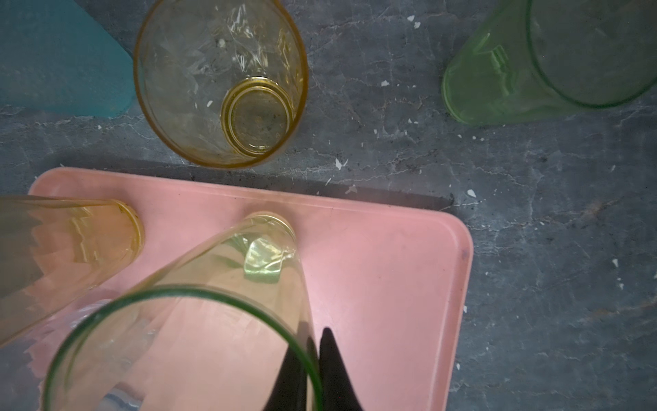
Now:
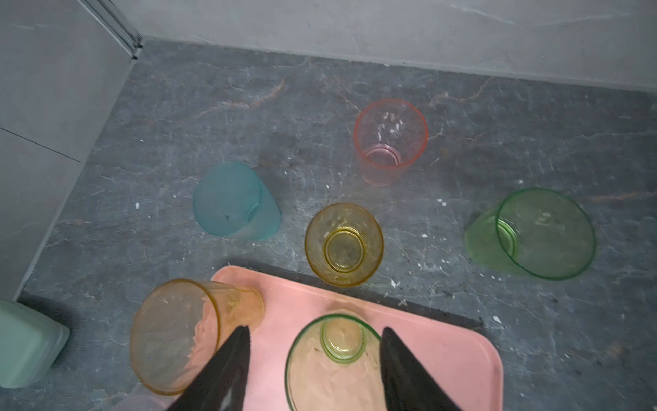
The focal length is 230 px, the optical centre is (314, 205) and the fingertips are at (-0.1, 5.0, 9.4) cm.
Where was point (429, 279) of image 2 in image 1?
[388, 151]
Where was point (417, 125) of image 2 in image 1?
out of view
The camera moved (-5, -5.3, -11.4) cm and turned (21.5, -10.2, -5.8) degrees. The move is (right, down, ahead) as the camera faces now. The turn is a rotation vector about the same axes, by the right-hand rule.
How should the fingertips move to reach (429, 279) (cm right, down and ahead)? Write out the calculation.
Same point in image 1: (388, 151)
Lens distortion: small, but non-square pixels can throw off triangulation
Estimated depth ~ 30.6 cm
Right of the camera ~ 15.4 cm
Down from the camera ~ 9.2 cm
From the fingertips = (right, down, depth) - fingertips = (15.4, 9.2, 30.6) - (-0.1, 5.0, 9.4) = (15.5, 4.2, 21.2) cm
Between the fingers? no
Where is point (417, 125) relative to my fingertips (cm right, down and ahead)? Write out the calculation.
Same point in image 1: out of view, so can't triangulate
Estimated depth ~ 27.0 cm
Right of the camera ~ 12.1 cm
Down from the camera ~ -8.8 cm
From the fingertips = (right, down, depth) - fingertips = (12.1, -8.8, 27.0) - (-0.1, 5.0, 9.4) = (12.2, -13.8, 17.6) cm
Between the fingers? no
